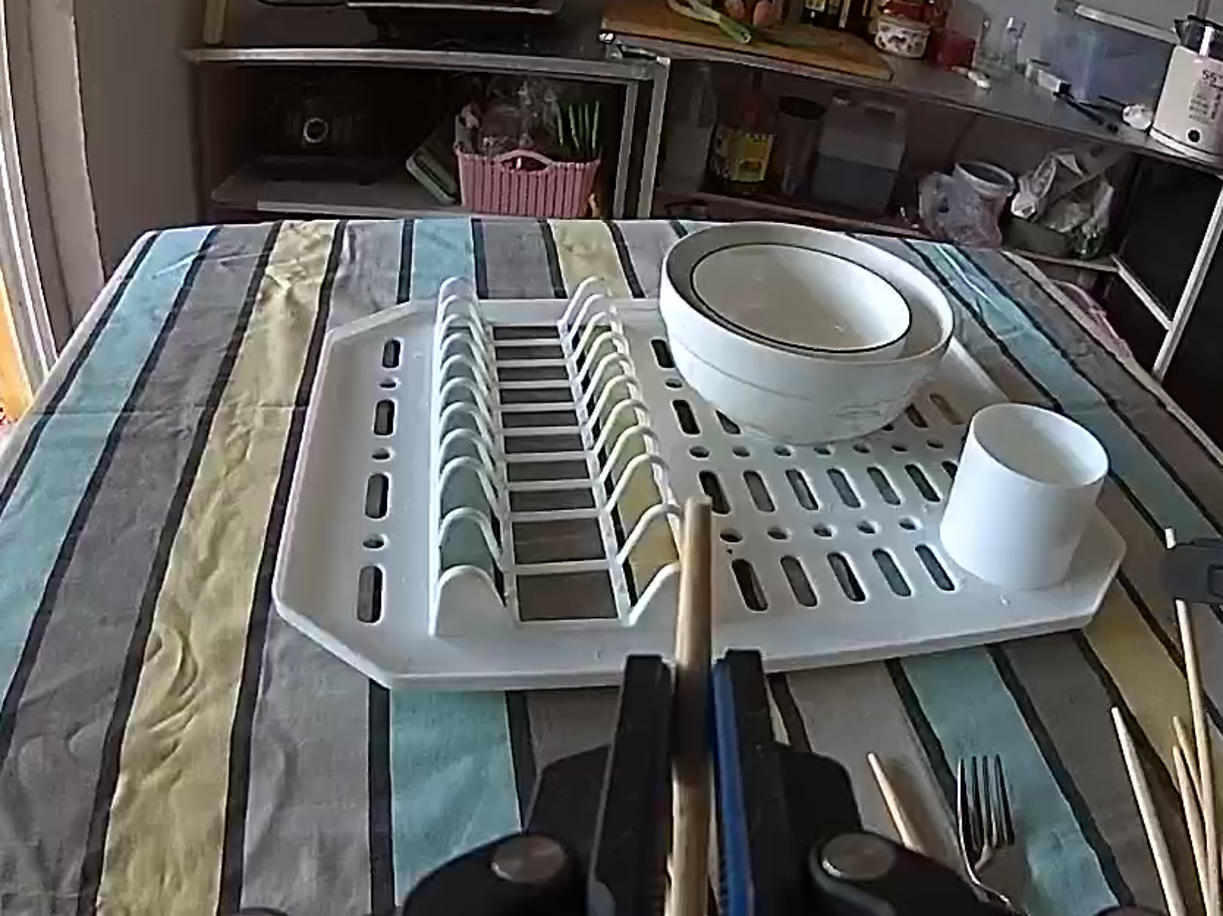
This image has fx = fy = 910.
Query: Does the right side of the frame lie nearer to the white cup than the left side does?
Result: yes
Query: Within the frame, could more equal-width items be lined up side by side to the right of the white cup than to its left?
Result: no
